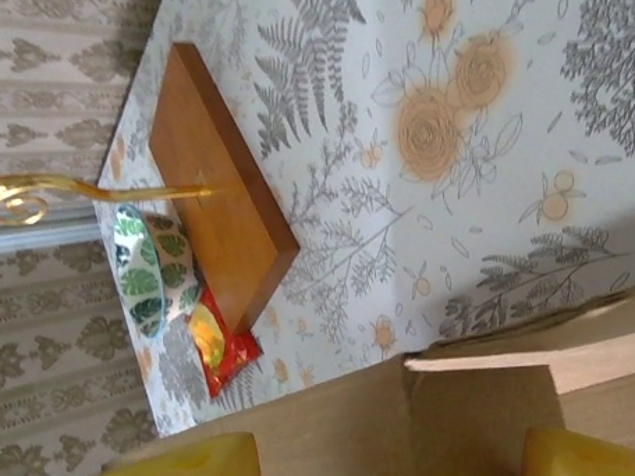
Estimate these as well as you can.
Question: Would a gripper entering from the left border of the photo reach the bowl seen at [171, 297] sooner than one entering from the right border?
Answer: yes

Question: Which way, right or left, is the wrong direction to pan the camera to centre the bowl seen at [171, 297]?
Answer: right

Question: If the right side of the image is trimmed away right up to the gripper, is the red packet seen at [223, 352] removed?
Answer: no

